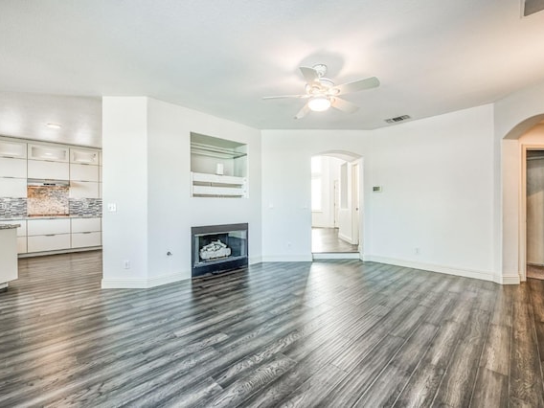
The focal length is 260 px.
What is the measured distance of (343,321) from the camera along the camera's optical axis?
2733 mm

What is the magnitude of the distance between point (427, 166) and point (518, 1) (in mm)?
3161

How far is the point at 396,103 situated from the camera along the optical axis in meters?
4.06

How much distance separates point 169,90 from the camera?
146 inches

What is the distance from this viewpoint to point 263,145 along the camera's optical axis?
5.63 metres

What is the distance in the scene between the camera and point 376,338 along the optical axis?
2.37 metres

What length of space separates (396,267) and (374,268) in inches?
19.5

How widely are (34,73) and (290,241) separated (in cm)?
470

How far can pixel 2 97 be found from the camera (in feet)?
13.2

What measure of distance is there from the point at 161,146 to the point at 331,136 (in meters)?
3.42

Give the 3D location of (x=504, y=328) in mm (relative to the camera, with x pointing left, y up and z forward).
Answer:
(-2343, -1250, 2530)

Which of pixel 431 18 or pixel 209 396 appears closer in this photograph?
pixel 209 396

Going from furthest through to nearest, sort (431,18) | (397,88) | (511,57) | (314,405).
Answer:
(397,88), (511,57), (431,18), (314,405)

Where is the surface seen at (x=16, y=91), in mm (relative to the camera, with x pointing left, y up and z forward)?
(3594, 1587, 3776)

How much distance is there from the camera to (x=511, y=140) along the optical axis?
12.9 feet

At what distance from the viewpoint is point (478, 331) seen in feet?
8.08

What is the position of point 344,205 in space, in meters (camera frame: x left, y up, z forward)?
(-2.41, -0.05, 8.52)

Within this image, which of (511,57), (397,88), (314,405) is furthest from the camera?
(397,88)

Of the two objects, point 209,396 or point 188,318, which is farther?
point 188,318

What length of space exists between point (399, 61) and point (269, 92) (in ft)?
5.50

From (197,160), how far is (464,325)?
4.88 metres

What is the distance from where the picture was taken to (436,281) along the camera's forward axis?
411 centimetres

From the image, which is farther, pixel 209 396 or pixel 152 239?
pixel 152 239
